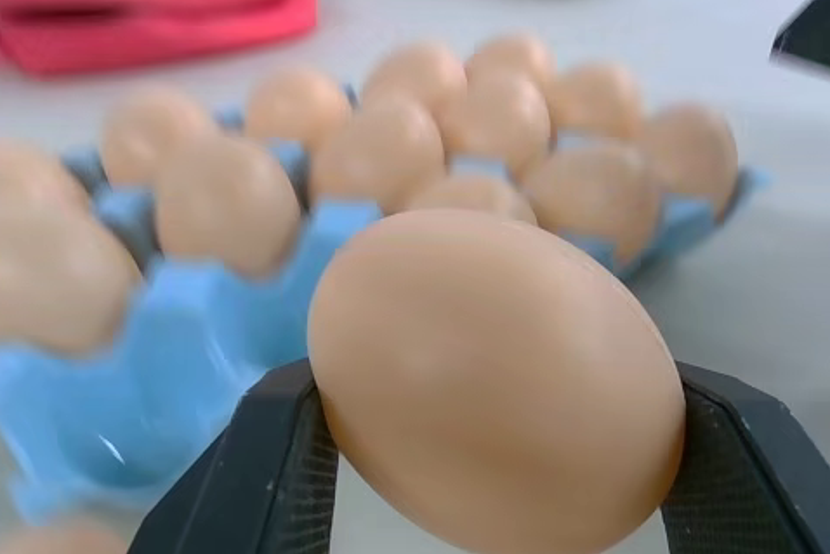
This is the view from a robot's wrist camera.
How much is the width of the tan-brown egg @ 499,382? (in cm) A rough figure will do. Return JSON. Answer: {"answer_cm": 5}
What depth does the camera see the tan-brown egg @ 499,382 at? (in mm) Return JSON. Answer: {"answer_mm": 76}
